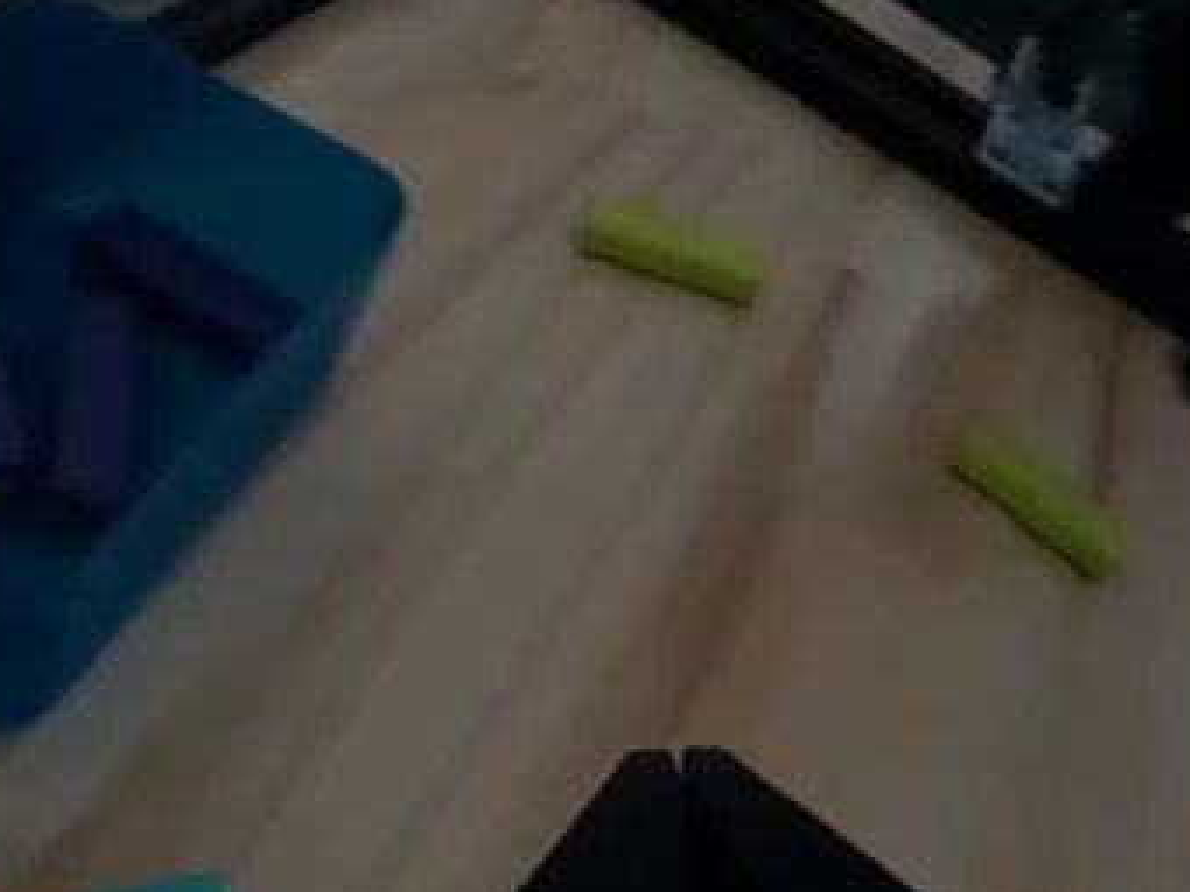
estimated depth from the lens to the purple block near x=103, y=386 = 31.3 centimeters
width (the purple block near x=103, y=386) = 2.2 centimeters
